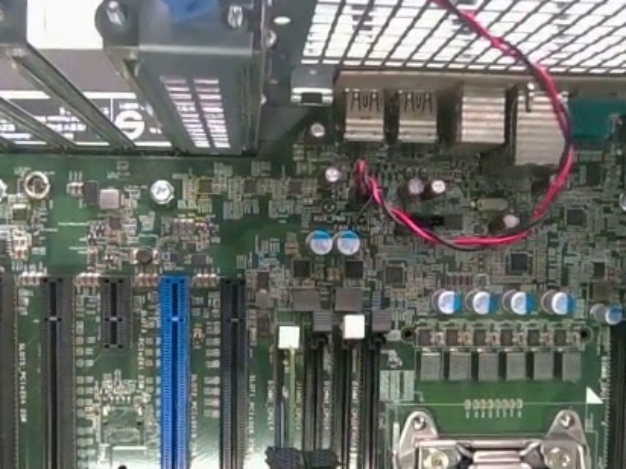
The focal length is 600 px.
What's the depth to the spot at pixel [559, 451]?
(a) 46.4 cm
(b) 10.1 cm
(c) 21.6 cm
(c)
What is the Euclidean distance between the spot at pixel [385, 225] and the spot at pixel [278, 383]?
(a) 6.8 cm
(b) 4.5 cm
(a)
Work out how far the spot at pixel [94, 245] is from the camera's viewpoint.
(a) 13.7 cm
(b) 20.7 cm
(b)
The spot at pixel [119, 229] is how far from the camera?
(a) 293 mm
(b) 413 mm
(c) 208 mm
(c)
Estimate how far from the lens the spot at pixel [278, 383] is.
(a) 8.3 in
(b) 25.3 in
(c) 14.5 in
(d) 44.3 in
(a)
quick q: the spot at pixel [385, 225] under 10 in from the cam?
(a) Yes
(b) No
(a)
